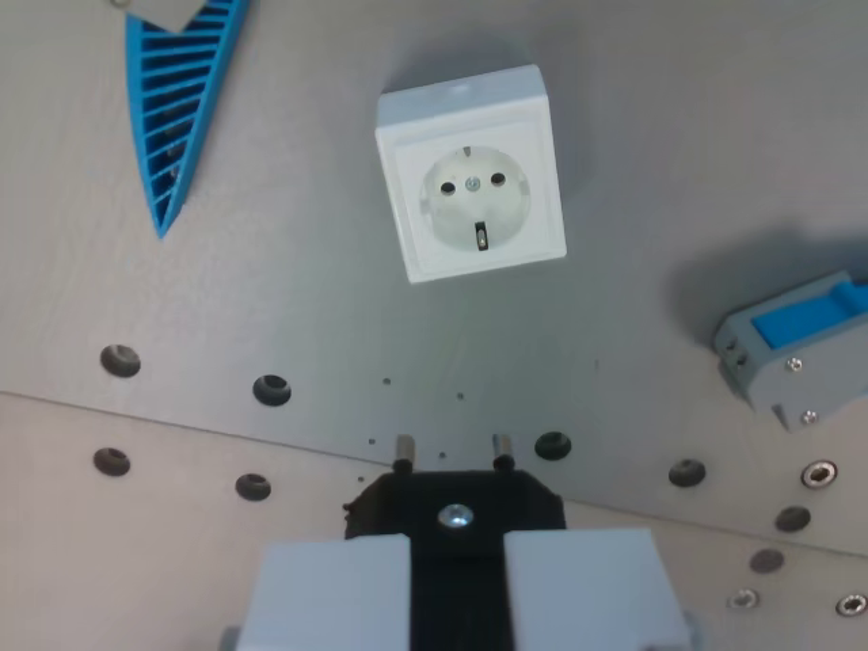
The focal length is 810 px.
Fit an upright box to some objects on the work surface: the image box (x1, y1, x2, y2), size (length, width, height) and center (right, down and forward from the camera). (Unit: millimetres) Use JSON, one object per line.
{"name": "white power socket", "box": [377, 65, 566, 282], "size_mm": [63, 60, 49], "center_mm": [15, -60, 314]}

